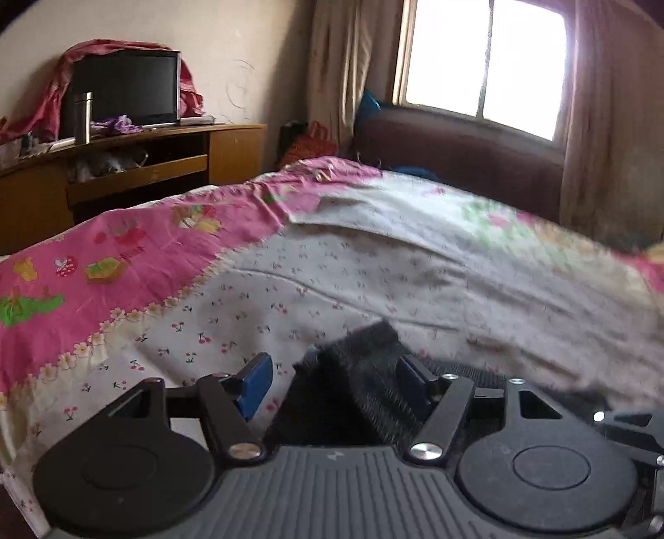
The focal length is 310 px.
<question>What distance separates the point at (282, 81) from the point at (263, 45)? I need it in m. Tell me briefly.</question>
<answer>Best guess: 0.375 m.</answer>
<question>What distance separates the point at (563, 293) from the point at (164, 316)? I need it in m. Tell me briefly.</question>
<answer>Best guess: 0.675 m.</answer>
<question>What distance separates the point at (158, 289) from the point at (385, 79)? I need it in m. Tell me briefly.</question>
<answer>Best guess: 2.443 m.</answer>
<question>From this vantage point, how far off is the point at (498, 320)? I need it in m. Tell me briefly.</question>
<answer>0.370 m from the camera.</answer>
<question>In this picture, how far from the camera is the point at (263, 45)? I need it in m. Tell me briefly.</question>
<answer>Approximately 1.669 m.</answer>
<question>Depth to the point at (282, 81), please. I need it in m. Answer in a sentence.</question>
<answer>The camera is 2.009 m from the point at (282, 81).</answer>
<question>Given the point at (158, 289) and the point at (385, 79), return the one closer to the camera. Tell me briefly.</question>
<answer>The point at (158, 289).</answer>
